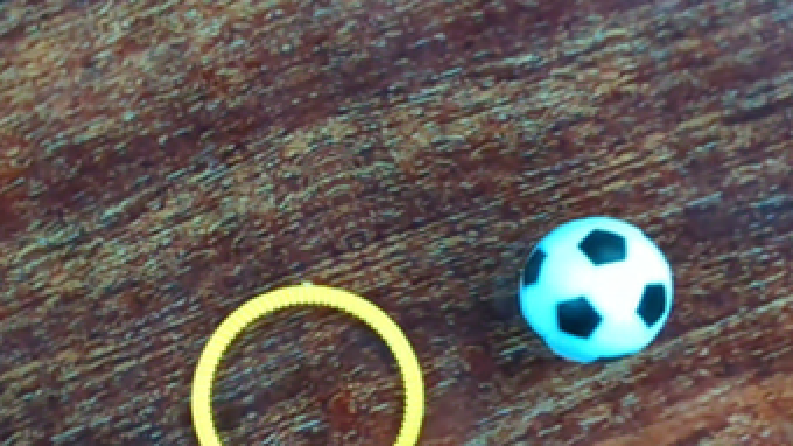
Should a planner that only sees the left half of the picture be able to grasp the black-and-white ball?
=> no
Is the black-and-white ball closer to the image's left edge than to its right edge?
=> no
